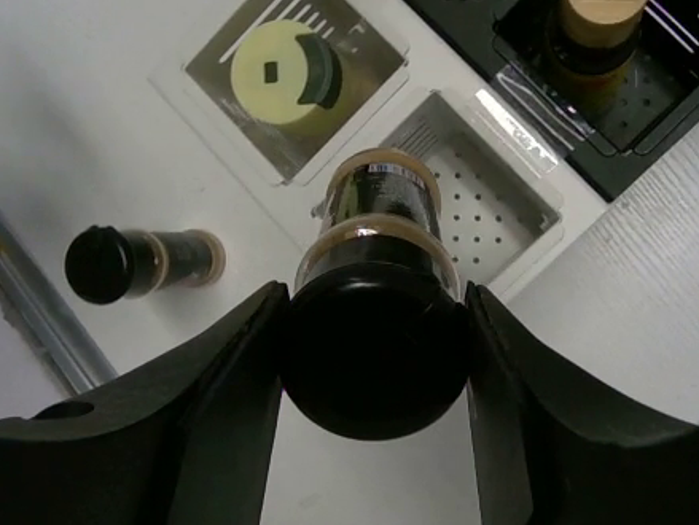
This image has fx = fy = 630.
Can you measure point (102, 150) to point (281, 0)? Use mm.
219 mm
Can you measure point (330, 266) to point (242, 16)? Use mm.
194 mm
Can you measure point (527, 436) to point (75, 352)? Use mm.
461 mm
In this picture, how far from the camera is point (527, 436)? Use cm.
7.6 cm
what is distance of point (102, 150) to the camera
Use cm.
45.5 cm
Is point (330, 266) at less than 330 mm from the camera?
yes
